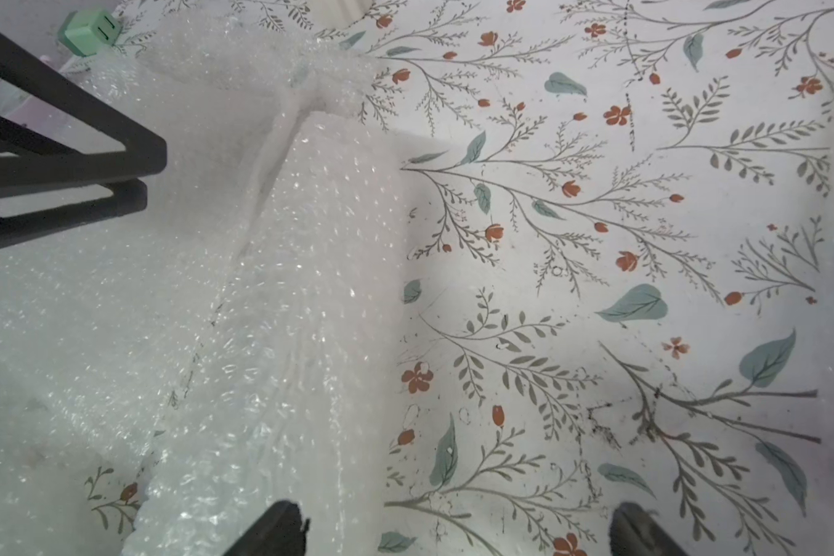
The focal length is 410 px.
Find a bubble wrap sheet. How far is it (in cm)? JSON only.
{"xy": [31, 358], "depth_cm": 29.9}
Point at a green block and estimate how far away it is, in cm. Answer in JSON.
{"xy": [89, 29], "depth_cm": 44.8}
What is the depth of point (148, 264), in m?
0.312
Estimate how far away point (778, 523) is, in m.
0.169
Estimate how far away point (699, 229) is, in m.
0.227
